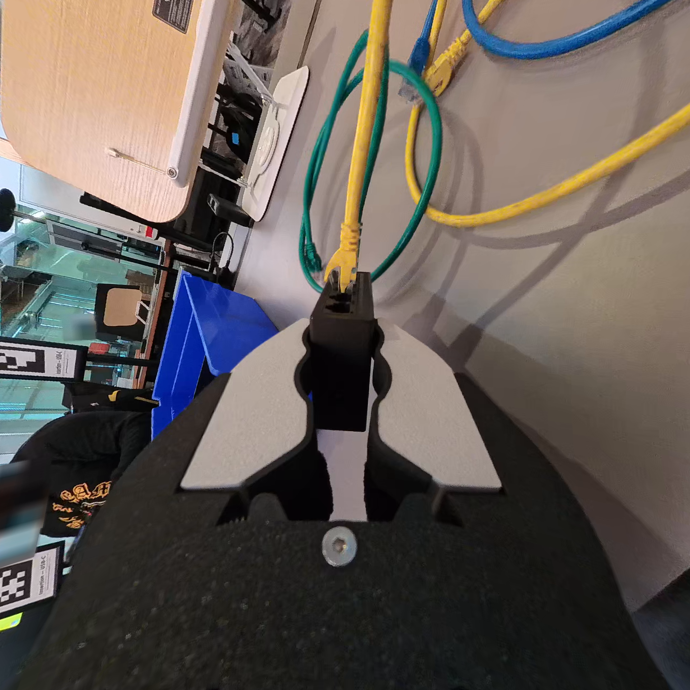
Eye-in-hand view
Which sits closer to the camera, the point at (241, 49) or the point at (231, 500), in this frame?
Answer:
The point at (231, 500)
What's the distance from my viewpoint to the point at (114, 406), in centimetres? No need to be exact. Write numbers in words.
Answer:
One hundred twenty-one centimetres
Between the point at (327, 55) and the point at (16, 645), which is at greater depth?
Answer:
The point at (16, 645)
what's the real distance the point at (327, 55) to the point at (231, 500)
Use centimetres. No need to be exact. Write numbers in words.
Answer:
Fifty-one centimetres
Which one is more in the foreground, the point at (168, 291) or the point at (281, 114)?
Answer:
The point at (281, 114)
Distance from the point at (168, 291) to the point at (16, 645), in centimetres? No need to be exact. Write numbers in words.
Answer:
Two hundred eighty-seven centimetres
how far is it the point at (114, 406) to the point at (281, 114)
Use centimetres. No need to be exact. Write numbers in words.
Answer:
One hundred twenty-nine centimetres
